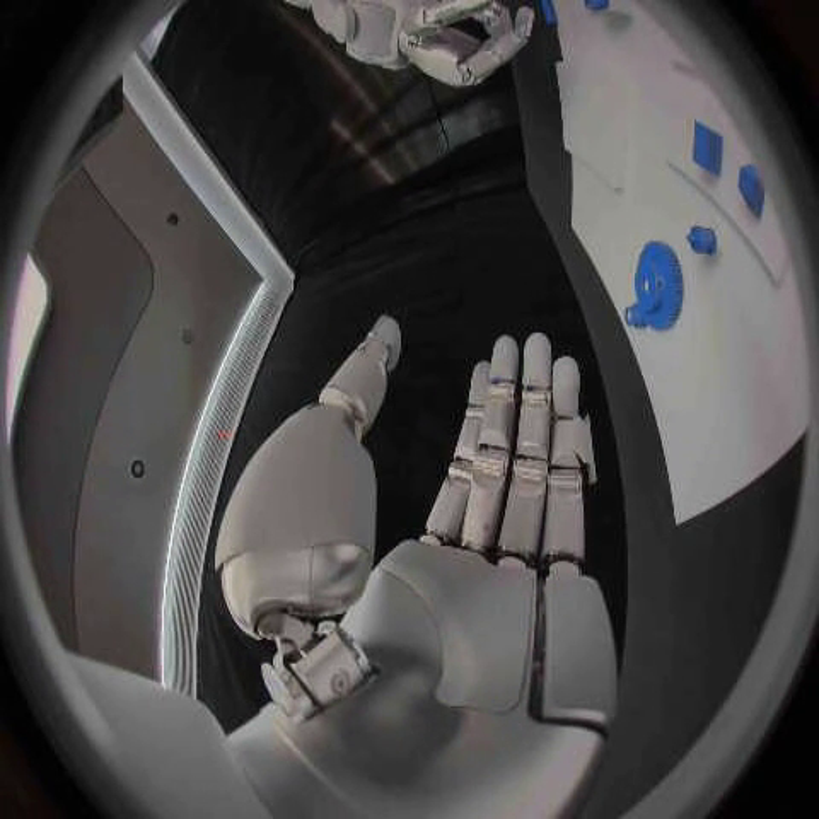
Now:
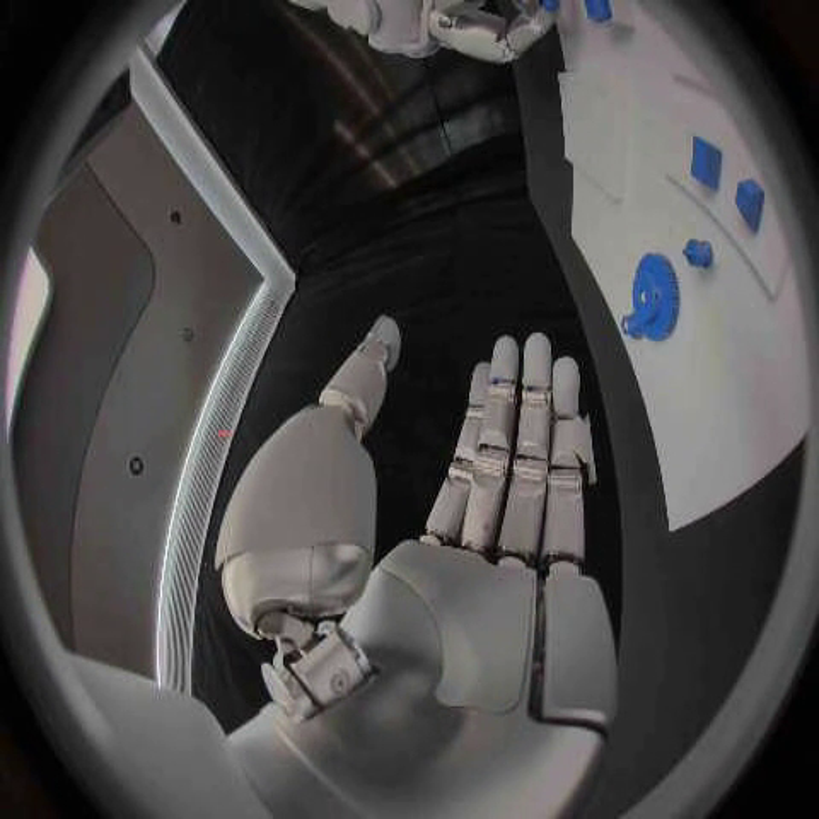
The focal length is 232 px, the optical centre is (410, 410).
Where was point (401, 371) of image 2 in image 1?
[402, 370]
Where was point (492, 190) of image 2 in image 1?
[490, 185]
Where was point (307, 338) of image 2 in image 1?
[307, 338]
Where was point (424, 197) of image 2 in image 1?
[422, 193]
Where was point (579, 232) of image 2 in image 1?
[579, 223]
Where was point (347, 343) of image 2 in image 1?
[347, 343]
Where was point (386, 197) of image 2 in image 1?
[384, 194]
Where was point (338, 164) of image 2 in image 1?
[335, 163]
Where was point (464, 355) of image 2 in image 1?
[465, 354]
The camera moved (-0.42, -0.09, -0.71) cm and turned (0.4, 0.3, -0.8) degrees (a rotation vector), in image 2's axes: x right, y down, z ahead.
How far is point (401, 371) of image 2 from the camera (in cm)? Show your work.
In image 1: (402, 370)
Lens distortion: small
Without the rotation = (402, 370) rotated by (-0.4, -0.3, 0.8) degrees = (401, 372)
Disparity in y = 372 − 371 = 1 px, too small to triangulate
Estimated depth ≈ 79.9 cm
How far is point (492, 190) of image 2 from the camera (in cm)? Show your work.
In image 1: (490, 185)
Lens distortion: too large to triangulate
Estimated depth ≈ 95.3 cm
